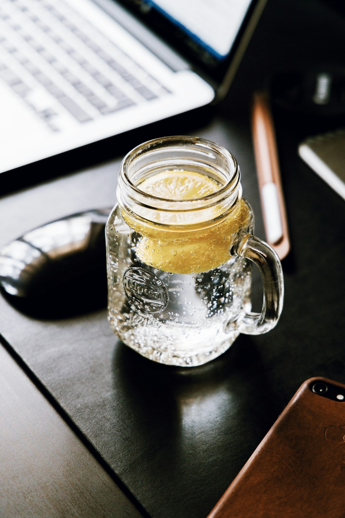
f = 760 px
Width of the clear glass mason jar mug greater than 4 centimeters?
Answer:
Yes
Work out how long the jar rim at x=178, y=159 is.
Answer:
About 6.7 centimeters
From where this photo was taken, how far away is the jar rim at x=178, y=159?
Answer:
About 44.5 centimeters
